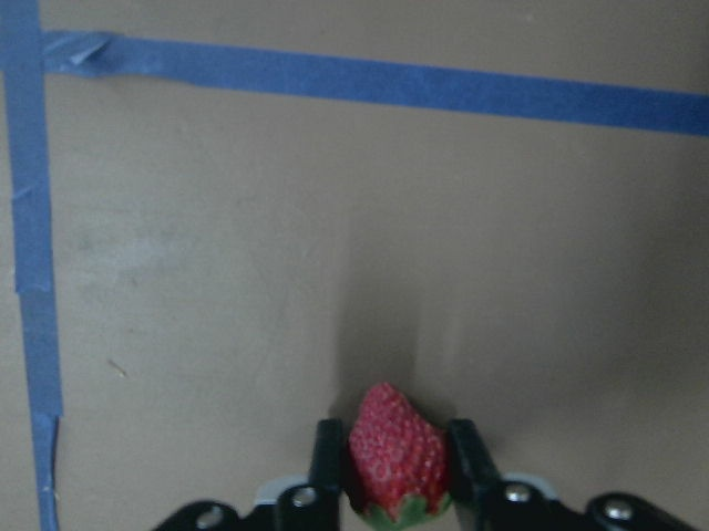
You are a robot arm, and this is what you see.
Give me the direct distance from the point at (684,372) to the point at (534,384). Use centimeters. Just the number.
4.4

Give me the direct distance from the point at (464,422) to the point at (600,336). Use centimeters. Just the number.
4.7

Give me the direct distance from the point at (124,69) to the point at (267,417). Use centimeters. Just the number.
10.3

depth of the point at (684,372)
Use centimeters. Just the number.
15.1

Which one is more distant from the lens: the point at (534,384) or the point at (124,69)?
point at (534,384)

